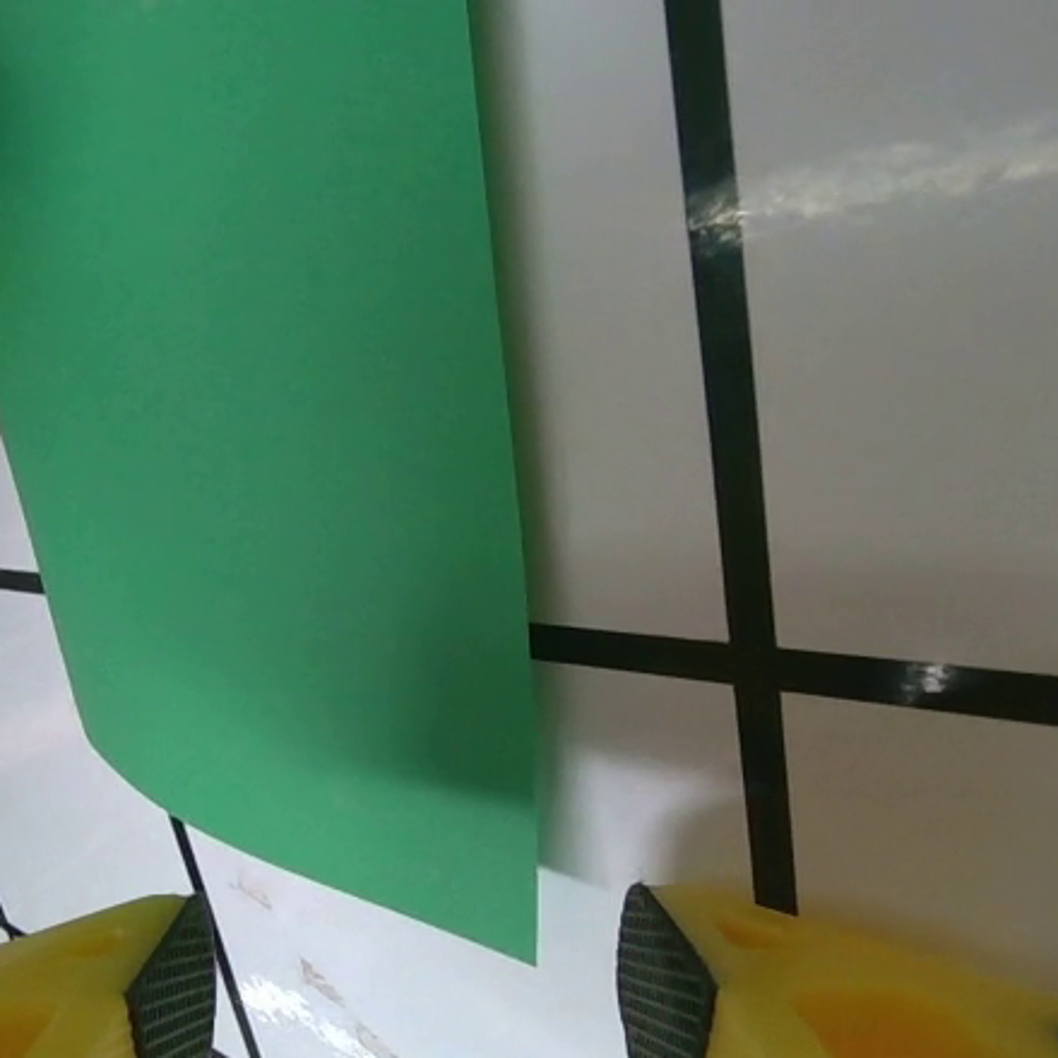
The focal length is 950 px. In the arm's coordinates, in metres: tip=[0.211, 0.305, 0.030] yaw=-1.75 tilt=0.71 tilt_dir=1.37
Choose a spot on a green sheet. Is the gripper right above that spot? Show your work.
Green sheet: pixel (234, 306)
Spot straight below the gripper: (519, 842)
Offset right in the image ~ -0.038 m
Offset up in the image ~ 0.054 m
Image right, in the arm's axes = (cos(yaw), sin(yaw)) = (cos(-1.75), sin(-1.75)) = (-0.178, -0.984)
Image up, in the arm's axes = (-sin(yaw), cos(yaw)) = (0.984, -0.178)
Move = offset right * image right + offset up * image up = -0.038 * (-0.178, -0.984) + 0.054 * (0.984, -0.178) = (0.060, 0.028) m
Goal = tip + move = (0.211, 0.305) + (0.060, 0.028) = (0.271, 0.333) m
Length of the move = sqrt(0.060**2 + 0.028**2) = 0.066 m
Lined up (within 0.02 m)? 0.066 >= 0.02, so no
